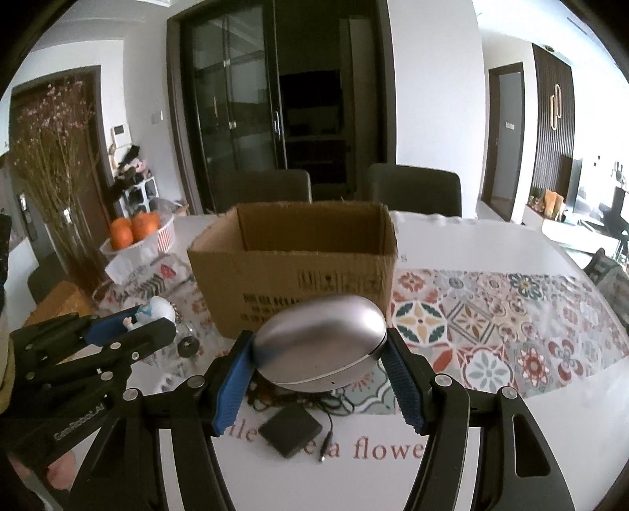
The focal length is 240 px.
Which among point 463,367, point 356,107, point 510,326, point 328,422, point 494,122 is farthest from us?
point 494,122

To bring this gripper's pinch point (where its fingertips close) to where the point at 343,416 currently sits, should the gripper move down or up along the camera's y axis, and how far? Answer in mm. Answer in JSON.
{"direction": "down", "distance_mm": 122}

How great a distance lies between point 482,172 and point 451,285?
11.234 feet

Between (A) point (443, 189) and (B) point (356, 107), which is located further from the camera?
(B) point (356, 107)

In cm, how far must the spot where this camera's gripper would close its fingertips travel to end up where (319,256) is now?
9.8

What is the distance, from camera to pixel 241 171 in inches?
63.41

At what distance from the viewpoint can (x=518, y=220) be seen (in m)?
2.036

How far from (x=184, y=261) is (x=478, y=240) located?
696 mm

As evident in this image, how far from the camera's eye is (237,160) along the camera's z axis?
156.2 centimetres

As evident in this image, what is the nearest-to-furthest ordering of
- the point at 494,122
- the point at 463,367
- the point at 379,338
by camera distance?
the point at 379,338 → the point at 463,367 → the point at 494,122

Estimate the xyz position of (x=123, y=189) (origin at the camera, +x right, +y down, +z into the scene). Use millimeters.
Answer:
(-1565, -655, 1398)

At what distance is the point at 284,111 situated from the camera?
1382 mm

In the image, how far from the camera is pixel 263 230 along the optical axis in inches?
14.64

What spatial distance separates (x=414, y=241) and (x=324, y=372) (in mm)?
501

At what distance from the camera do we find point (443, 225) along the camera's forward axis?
0.601 metres

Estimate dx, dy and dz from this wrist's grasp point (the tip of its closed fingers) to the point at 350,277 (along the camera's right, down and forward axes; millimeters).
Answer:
(29, -30, 94)

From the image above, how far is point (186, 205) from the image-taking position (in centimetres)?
165.6

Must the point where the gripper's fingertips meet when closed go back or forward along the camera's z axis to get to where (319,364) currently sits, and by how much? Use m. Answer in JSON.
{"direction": "back", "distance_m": 0.032}

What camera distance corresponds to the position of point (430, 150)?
4.006ft

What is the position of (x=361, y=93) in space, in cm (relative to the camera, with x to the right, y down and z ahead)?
(28.1, -116.4, 126.3)

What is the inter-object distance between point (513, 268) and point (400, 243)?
0.932 ft

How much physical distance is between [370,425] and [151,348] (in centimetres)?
22.2

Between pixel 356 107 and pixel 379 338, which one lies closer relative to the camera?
pixel 379 338

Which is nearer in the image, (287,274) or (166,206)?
(287,274)

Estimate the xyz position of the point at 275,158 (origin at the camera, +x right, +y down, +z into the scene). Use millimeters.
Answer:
(-288, -764, 1505)

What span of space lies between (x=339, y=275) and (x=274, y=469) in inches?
8.28

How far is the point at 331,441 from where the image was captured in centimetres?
20.6
